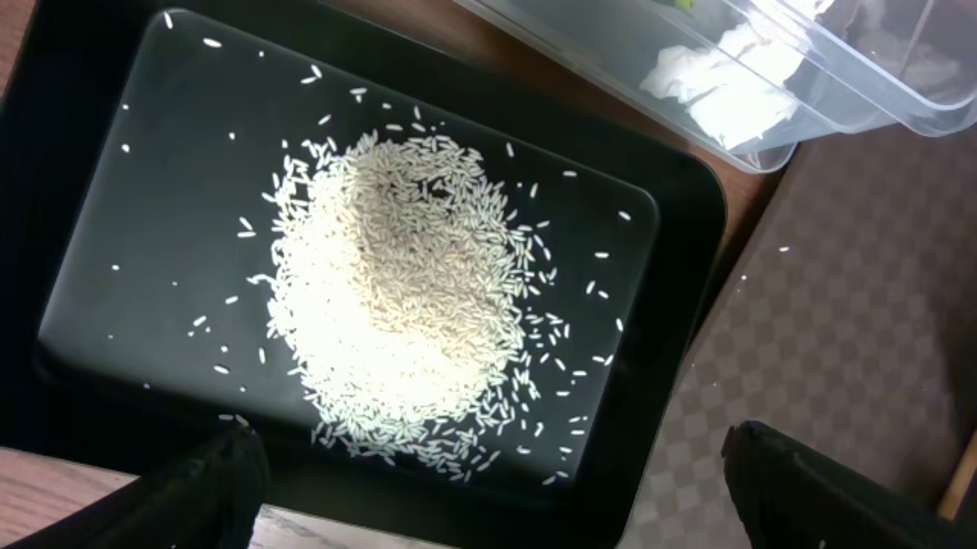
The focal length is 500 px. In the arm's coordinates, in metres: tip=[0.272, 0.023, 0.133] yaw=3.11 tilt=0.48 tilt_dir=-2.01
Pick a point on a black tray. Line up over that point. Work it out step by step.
Black tray: at (113, 426)
Where the gripper would land: (429, 342)
Gap right in the image ≈ -0.130 m
Gap up in the image ≈ -0.031 m
Image right, in the arm's axes = (cos(yaw), sin(yaw)) = (cos(3.11), sin(3.11)) = (-1.000, 0.032)
Image up, in the arm's axes = (-sin(yaw), cos(yaw)) = (-0.032, -1.000)
Move = gap right × image right + gap up × image up = -0.130 × (-1.000, 0.032) + (-0.031) × (-0.032, -1.000) = (0.131, 0.027) m
Goal = tip + move = (0.272, 0.023) + (0.131, 0.027) = (0.403, 0.050) m
Length of the move = √(0.131² + 0.027²) = 0.134 m
Lined up before the move (within 0.02 m)? 0.134 ≥ 0.02, so no
